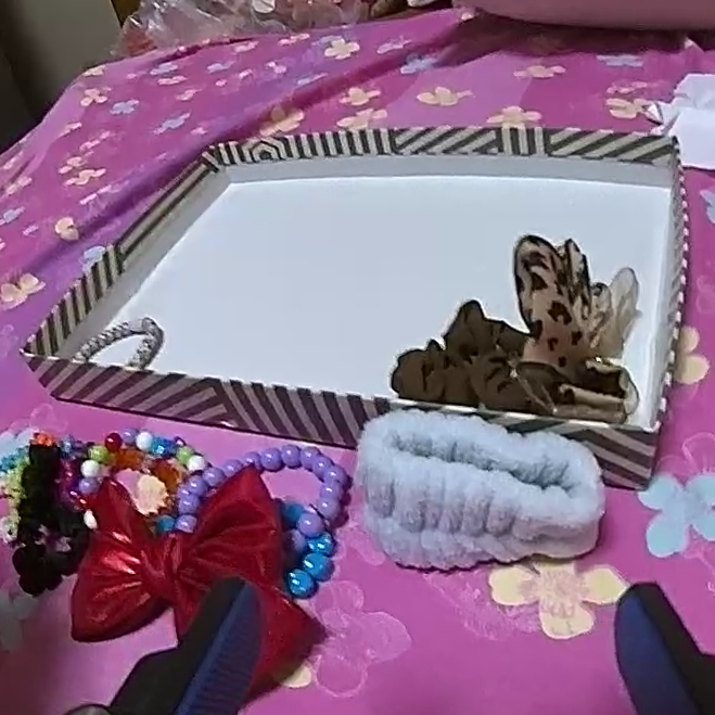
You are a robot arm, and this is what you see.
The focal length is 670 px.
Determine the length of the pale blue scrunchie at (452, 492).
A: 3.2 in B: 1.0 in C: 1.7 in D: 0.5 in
A
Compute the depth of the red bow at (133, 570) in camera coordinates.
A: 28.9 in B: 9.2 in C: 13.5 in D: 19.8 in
B
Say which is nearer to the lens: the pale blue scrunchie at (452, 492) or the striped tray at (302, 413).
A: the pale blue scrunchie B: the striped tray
A
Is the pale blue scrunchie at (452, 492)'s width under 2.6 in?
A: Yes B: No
A
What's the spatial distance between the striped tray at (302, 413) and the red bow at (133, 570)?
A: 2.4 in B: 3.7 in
B
